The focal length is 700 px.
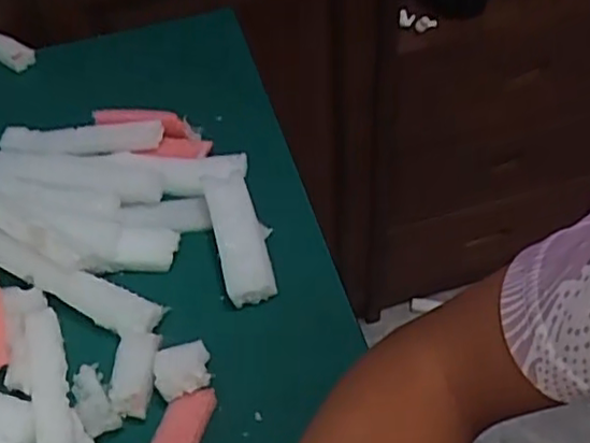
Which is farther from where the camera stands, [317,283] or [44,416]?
[317,283]

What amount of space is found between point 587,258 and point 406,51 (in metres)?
0.617

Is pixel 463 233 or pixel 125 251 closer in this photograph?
pixel 125 251

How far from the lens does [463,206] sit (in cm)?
114.4

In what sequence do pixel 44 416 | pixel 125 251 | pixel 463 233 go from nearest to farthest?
pixel 44 416, pixel 125 251, pixel 463 233

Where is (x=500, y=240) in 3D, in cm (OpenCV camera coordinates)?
(34.6, 3.2, 122.1)

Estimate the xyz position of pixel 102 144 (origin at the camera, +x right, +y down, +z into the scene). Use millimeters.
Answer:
(-160, -64, 577)

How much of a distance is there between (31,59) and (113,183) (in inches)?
8.49

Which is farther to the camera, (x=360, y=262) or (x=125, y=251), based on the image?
(x=360, y=262)

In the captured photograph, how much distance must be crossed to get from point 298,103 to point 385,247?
287 millimetres

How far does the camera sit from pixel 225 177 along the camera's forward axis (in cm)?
51.8

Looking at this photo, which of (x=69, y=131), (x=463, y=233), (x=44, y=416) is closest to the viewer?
(x=44, y=416)

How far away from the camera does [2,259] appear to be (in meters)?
0.482

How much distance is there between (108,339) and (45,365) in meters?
0.050

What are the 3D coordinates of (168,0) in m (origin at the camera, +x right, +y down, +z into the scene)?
(-0.139, -0.242, 0.769)

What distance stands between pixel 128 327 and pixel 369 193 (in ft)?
2.334

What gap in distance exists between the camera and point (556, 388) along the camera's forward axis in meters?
0.314

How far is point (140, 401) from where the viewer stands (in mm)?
414

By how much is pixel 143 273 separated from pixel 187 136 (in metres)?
0.141

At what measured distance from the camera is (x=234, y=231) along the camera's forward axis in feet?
1.602

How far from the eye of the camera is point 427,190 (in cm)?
110.8

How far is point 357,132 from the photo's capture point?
1.015 m

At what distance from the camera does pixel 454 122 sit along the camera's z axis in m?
0.998
